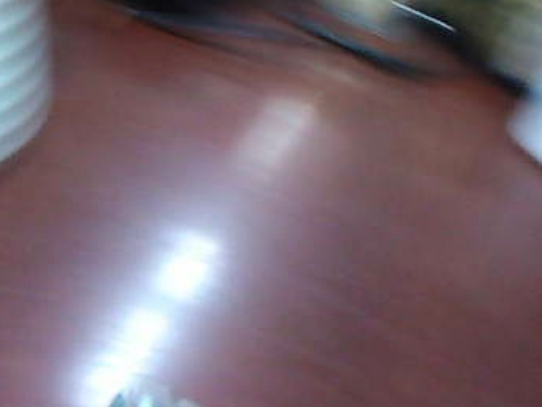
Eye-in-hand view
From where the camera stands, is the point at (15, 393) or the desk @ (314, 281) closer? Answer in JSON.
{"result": "point at (15, 393)"}
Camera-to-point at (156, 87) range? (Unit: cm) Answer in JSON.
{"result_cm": 35.3}
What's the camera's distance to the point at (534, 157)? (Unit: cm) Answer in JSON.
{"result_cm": 44.6}
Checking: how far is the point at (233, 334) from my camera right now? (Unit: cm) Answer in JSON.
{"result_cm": 25.9}
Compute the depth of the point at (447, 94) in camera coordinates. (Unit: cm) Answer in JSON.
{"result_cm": 46.8}
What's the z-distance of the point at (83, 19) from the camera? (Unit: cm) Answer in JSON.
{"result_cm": 37.3}
